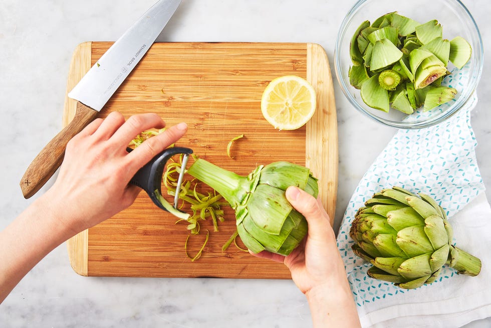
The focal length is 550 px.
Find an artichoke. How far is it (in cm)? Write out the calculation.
Position in the image: (261, 202)
Opposite edges: (197, 158), (305, 231)
Size in the image = √((305 − 197)² + (231 − 158)²) = 130 px
True size ≈ 14.9 cm
Distance from the camera = focal length × true size ÷ size in the image = 550 × 14.9 ÷ 130 = 63.0 cm
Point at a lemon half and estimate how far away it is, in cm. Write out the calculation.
Position in the image: (288, 102)
Opposite edges: (267, 120), (309, 84)
Size in the image = √((309 − 267)² + (120 − 84)²) = 55 px
True size ≈ 7.2 cm
Distance from the camera = focal length × true size ÷ size in the image = 550 × 7.2 ÷ 55 = 72.0 cm
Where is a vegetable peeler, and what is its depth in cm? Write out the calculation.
Position in the image: (156, 173)
Opposite edges: (146, 192), (181, 147)
Size in the image = √((181 − 146)² + (192 − 147)²) = 57 px
True size ≈ 6.5 cm
Distance from the camera = focal length × true size ÷ size in the image = 550 × 6.5 ÷ 57 = 62.7 cm
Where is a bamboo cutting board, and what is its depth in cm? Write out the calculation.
Position in the image: (211, 126)
Opposite edges: (113, 275), (285, 44)
Size in the image = √((285 − 113)² + (275 − 44)²) = 288 px
True size ≈ 38.6 cm
Distance from the camera = focal length × true size ÷ size in the image = 550 × 38.6 ÷ 288 = 73.7 cm
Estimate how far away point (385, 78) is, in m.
0.692
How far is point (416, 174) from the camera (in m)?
0.727
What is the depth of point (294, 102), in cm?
70.9
